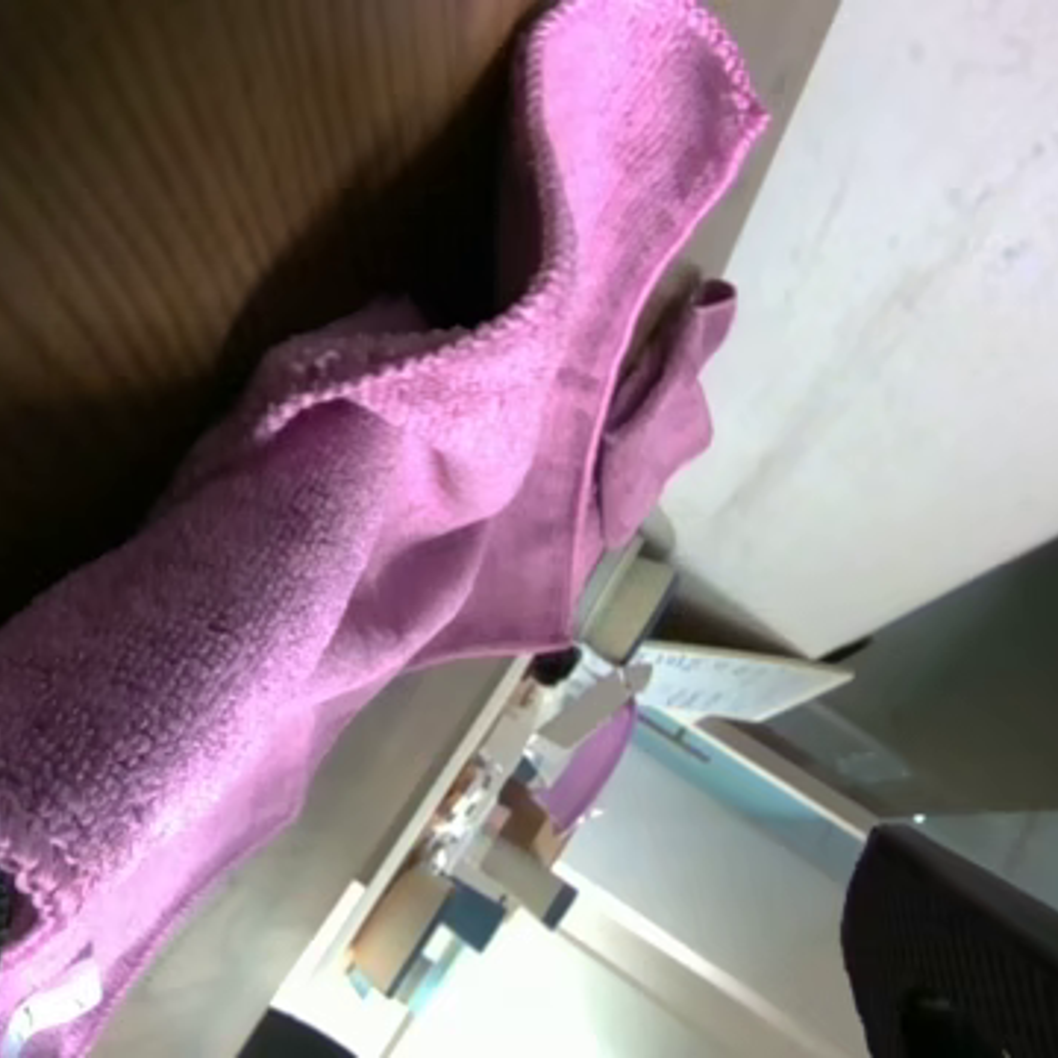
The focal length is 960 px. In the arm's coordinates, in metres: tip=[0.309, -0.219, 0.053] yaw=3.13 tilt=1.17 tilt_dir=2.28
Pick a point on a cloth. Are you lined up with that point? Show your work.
Cloth: pixel (365, 545)
Going straight down, the gripper lands at: (101, 658)
Error right in the image ≈ 0.034 m
Error up in the image ≈ -0.035 m (measured parallel to the ground, though from here the point appears above the landing spot)
Image right, in the arm's axes = (cos(yaw), sin(yaw)) = (cos(3.13), sin(3.13)) = (-1.000, 0.012)
Image up, in the arm's axes = (-sin(yaw), cos(yaw)) = (-0.012, -1.000)
Move = error right × image right + error up × image up = 0.034 × (-1.000, 0.012) + (-0.035) × (-0.012, -1.000) = (-0.034, 0.035) m
New position = tip + move = (0.309, -0.219) + (-0.034, 0.035) = (0.275, -0.184) m
Length of the move = √((-0.034)² + 0.035²) = 0.049 m
Lined up (within 0.02 m)? 0.049 ≥ 0.02, so no
